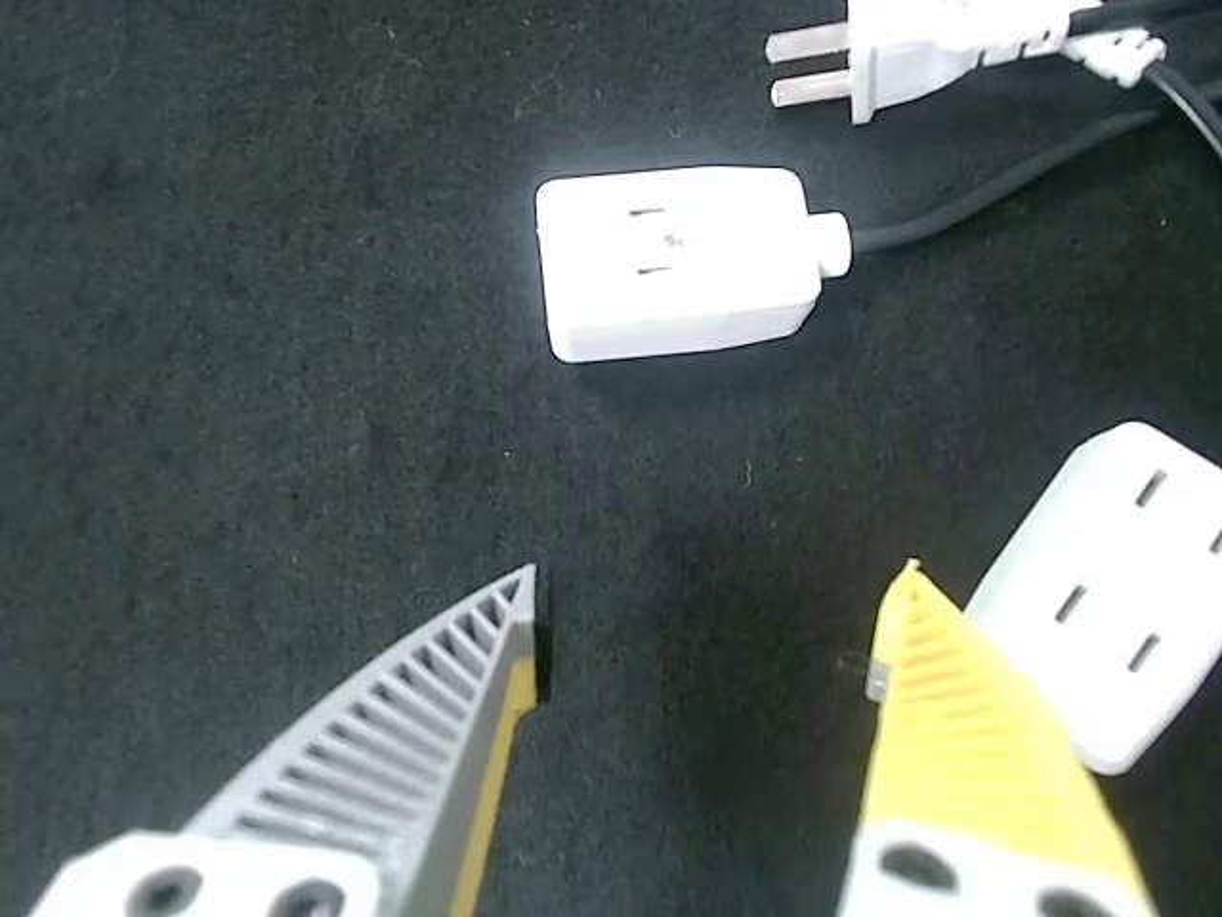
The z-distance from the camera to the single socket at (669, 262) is 15.3 centimeters.
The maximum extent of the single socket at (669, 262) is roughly 5.6 centimeters.
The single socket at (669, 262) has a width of 3.3 centimeters.
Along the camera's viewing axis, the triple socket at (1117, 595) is 13.0 centimeters out.
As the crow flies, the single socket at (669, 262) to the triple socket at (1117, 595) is 8.8 centimeters.
